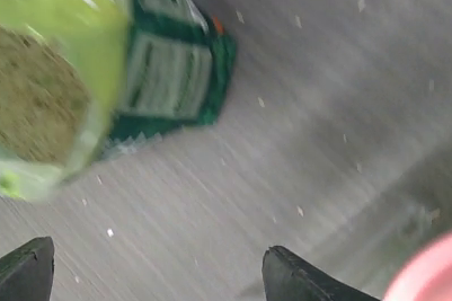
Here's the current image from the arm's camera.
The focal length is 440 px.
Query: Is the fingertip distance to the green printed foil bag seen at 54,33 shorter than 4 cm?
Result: Nope.
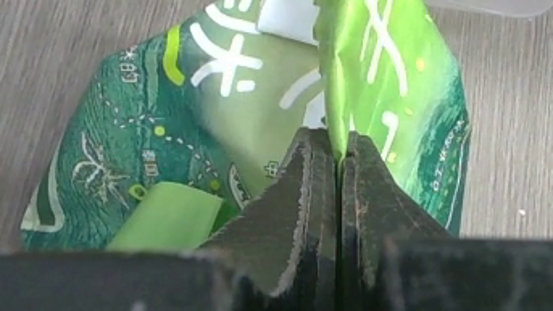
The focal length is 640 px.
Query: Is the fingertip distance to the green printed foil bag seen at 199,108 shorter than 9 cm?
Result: Yep.
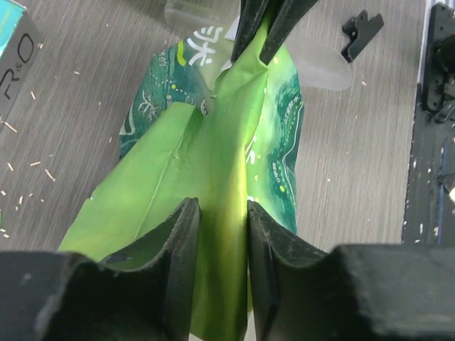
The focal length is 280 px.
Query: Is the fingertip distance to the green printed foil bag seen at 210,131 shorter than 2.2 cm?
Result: Nope.
